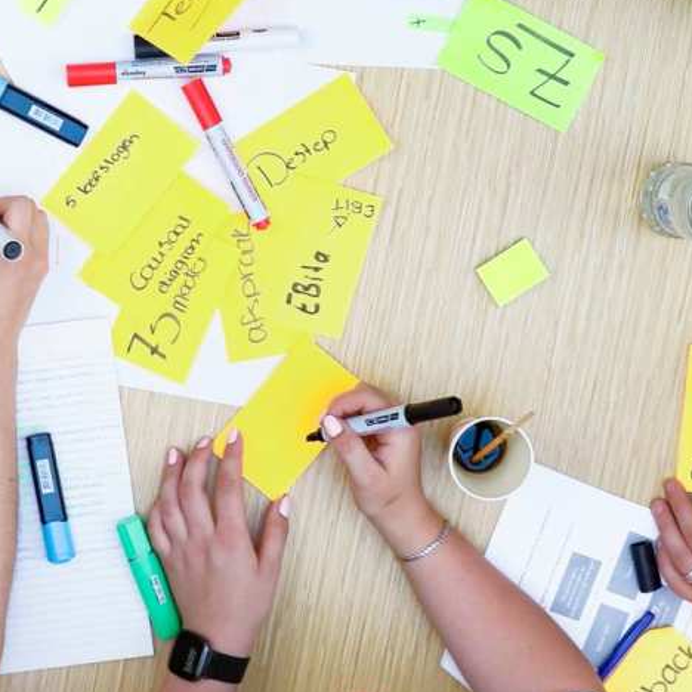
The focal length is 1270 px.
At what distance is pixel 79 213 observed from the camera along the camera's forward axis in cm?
114

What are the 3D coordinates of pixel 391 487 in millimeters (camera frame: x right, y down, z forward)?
(40, 126, 1129)

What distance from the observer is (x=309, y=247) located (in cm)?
115

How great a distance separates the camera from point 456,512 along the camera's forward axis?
1.17 m

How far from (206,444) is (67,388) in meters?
0.14

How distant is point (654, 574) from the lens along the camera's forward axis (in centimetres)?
116

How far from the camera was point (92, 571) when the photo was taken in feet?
3.82

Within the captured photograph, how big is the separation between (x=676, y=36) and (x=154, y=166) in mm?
482

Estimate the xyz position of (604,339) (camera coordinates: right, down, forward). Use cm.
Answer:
(23, -1, 116)

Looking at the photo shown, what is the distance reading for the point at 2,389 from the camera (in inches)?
44.0

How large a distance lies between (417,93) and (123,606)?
0.54 m

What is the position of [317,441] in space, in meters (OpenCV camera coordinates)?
(-0.03, 0.09, 1.16)

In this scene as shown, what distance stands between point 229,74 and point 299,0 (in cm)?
9

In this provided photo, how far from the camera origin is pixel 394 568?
116cm

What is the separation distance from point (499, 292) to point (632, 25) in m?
0.26

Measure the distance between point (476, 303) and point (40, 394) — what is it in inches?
16.0

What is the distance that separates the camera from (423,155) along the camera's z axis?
1.15 metres

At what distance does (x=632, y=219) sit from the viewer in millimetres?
1157
